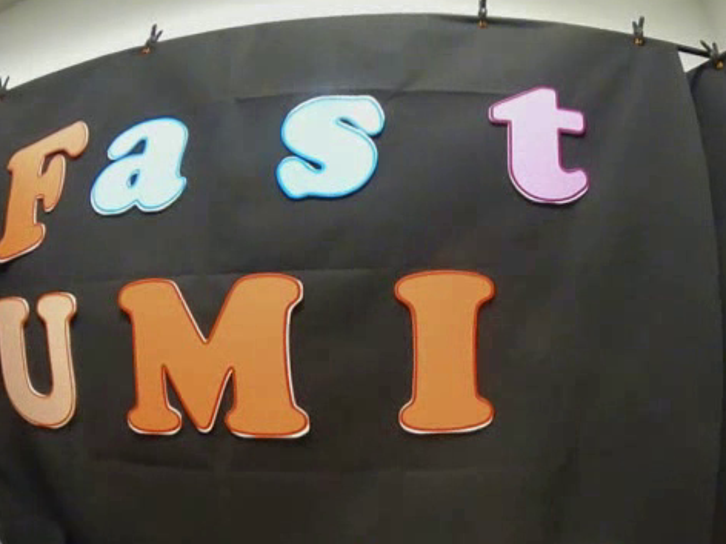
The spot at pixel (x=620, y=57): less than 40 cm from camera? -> No.
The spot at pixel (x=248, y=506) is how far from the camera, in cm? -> 80.4
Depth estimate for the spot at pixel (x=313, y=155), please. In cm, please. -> 89.6
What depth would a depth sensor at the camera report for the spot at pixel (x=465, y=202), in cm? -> 86.9
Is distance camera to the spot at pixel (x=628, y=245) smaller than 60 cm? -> No.
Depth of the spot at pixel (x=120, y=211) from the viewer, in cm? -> 90.0
